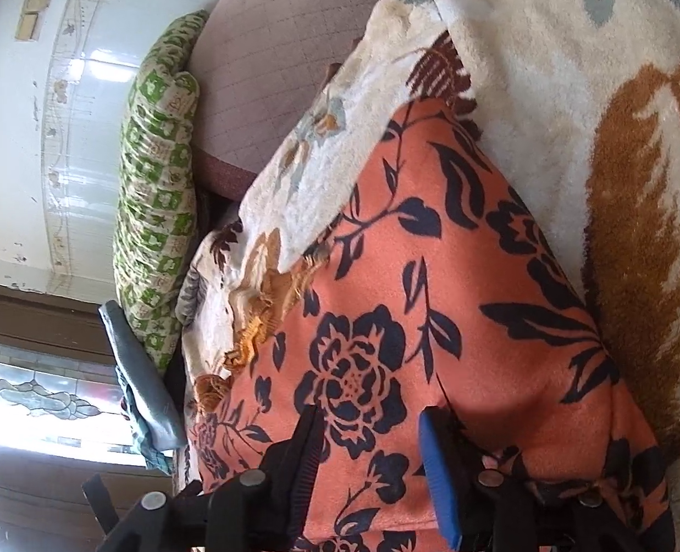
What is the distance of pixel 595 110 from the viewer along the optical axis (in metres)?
0.100

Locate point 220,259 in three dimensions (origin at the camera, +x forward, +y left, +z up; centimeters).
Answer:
(46.4, 17.1, 2.7)

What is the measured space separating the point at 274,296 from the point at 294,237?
0.065 metres

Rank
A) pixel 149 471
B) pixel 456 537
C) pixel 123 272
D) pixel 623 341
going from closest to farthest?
pixel 456 537
pixel 623 341
pixel 123 272
pixel 149 471

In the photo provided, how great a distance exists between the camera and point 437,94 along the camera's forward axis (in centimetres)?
18.8

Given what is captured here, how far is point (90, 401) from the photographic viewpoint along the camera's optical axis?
2.979ft

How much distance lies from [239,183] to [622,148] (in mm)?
516

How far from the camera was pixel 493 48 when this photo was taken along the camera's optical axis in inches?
5.75

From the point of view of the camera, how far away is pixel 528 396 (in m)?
0.079

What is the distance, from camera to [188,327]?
60.3 cm

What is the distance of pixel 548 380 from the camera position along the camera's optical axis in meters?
0.076

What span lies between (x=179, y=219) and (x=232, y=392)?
1.161 feet

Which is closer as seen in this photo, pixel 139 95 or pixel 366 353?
pixel 366 353

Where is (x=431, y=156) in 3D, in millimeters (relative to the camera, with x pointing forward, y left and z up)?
(126, -35, 49)

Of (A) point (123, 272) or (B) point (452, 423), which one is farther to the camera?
(A) point (123, 272)

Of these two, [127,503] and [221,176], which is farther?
[127,503]

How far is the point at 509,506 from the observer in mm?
53

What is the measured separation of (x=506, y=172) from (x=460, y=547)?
0.146 m

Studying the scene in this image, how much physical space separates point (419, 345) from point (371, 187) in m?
0.080

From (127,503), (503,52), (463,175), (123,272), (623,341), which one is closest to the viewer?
(623,341)

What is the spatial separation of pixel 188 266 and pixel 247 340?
33.4 cm

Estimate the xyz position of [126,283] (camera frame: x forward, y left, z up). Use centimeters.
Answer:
(56.9, 41.9, 0.1)

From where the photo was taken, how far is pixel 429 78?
198 mm
